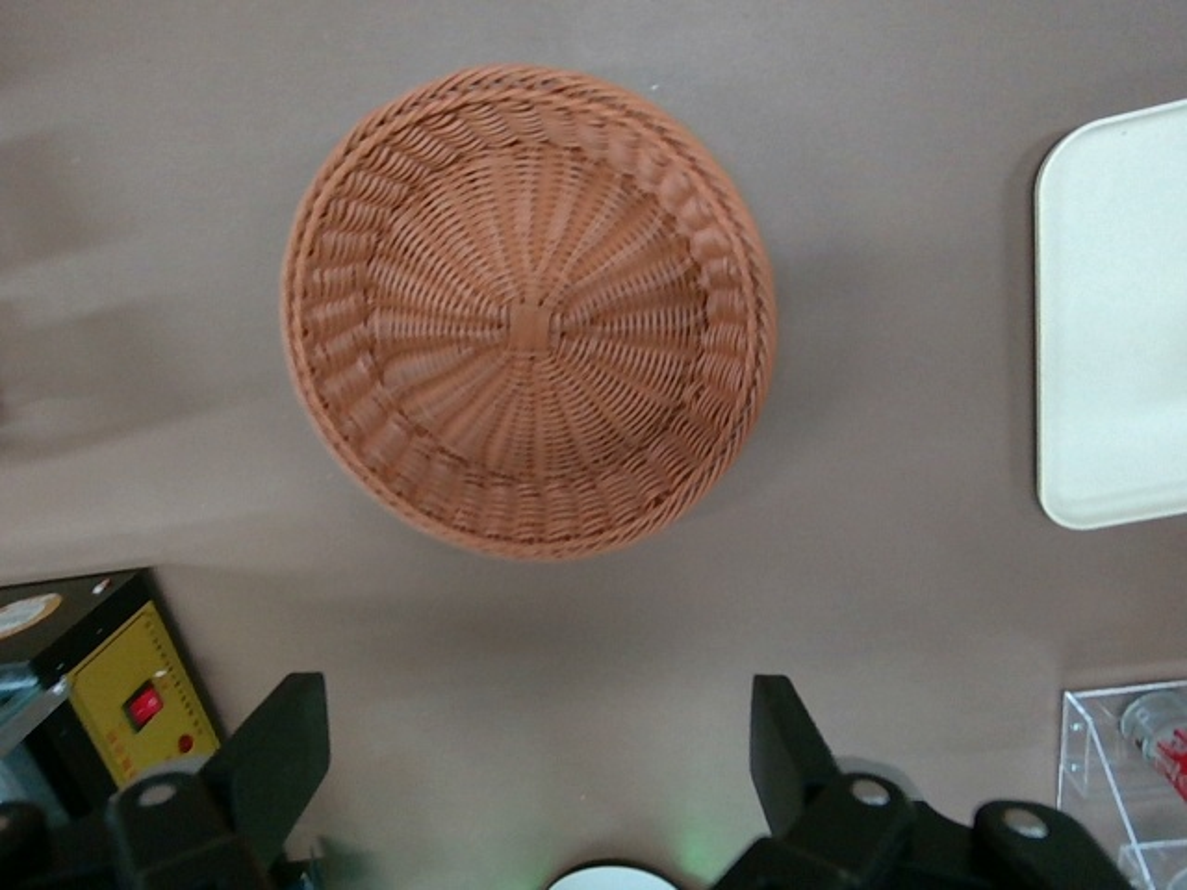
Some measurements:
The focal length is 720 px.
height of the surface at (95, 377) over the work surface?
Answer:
0.000 m
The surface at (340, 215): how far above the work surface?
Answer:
0.042 m
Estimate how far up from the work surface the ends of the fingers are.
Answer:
0.339 m
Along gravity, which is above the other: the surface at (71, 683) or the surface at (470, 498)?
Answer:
The surface at (71, 683)
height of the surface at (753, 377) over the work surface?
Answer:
0.059 m
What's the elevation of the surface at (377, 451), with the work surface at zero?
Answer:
0.039 m
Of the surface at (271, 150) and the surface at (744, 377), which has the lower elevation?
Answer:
The surface at (271, 150)
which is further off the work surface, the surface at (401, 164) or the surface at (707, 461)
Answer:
The surface at (707, 461)
